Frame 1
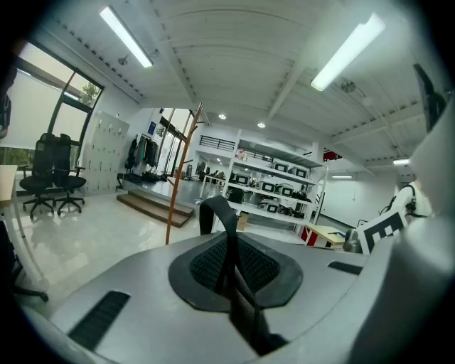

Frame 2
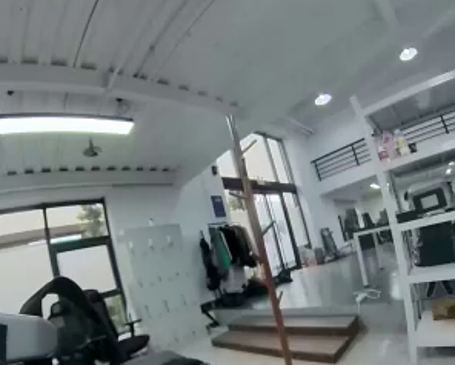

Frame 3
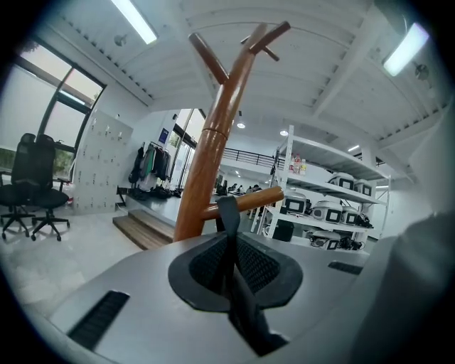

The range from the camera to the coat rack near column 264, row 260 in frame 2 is 0.9 m.
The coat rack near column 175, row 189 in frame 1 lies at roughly 0.8 m from the camera.
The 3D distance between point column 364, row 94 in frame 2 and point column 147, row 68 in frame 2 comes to 6.8 m.
